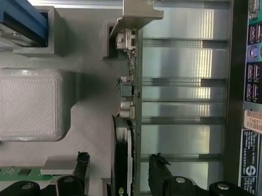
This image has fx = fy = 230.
the gpu at (132, 87) vs point (255, 48) nearer: the gpu at (132, 87)
distance from camera to point (77, 29): 218 millimeters
distance between point (255, 48) and the gpu at (132, 87): 131 millimeters
point (125, 153) depth (from camera): 158 millimeters
extra depth of point (120, 20) over point (68, 104): 21 millimeters
